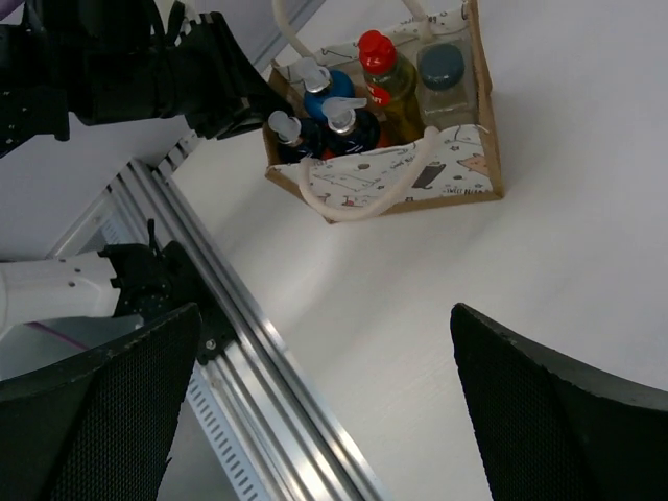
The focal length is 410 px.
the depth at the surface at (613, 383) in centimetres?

8.1 centimeters.

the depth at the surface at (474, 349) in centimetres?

12.6 centimeters.

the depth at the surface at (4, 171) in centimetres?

62.5 centimeters.

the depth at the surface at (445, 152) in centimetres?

38.7 centimeters.

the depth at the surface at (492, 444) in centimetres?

11.1 centimeters.

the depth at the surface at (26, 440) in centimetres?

6.5 centimeters.

